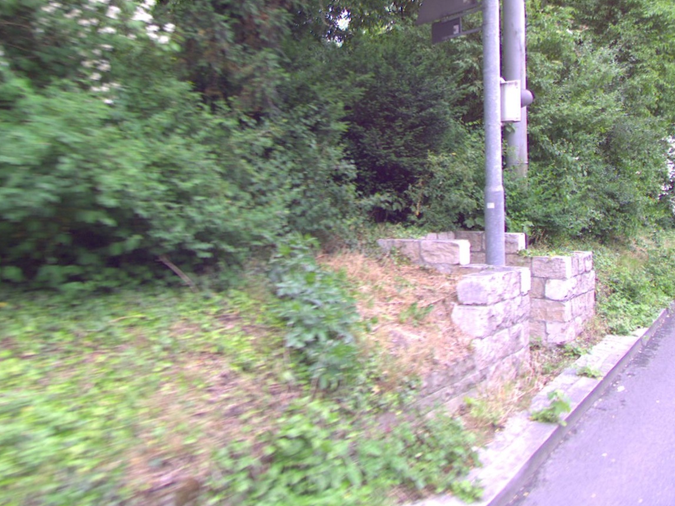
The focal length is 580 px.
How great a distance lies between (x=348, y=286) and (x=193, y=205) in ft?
5.56

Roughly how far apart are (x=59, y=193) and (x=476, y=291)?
340 centimetres

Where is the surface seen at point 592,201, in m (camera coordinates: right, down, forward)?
(4.42, -0.90, 11.02)

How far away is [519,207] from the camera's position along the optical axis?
312 inches

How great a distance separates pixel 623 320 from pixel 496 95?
10.6 feet

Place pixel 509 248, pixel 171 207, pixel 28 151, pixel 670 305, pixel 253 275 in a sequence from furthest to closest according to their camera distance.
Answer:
pixel 670 305 > pixel 509 248 > pixel 253 275 > pixel 171 207 > pixel 28 151

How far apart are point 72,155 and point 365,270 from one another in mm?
2945

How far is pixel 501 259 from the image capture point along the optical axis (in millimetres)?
6459

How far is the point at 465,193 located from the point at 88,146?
5.45 m

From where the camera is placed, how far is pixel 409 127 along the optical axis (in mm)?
7601

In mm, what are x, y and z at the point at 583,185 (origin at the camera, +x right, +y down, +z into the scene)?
(3752, -1033, 9647)

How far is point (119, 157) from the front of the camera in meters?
2.83

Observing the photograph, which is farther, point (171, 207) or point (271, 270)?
point (271, 270)

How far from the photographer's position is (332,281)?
468 cm

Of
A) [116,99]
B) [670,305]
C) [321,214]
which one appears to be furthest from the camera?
[670,305]

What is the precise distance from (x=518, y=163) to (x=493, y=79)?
2.19m

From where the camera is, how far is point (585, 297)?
7.45m

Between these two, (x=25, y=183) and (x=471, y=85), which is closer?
(x=25, y=183)

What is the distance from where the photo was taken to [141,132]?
3369 millimetres

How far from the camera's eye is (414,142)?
748 cm

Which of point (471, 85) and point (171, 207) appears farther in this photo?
point (471, 85)

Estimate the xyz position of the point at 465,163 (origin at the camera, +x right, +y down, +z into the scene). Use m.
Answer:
(1.60, -1.11, 7.73)

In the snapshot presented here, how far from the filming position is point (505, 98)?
648 cm
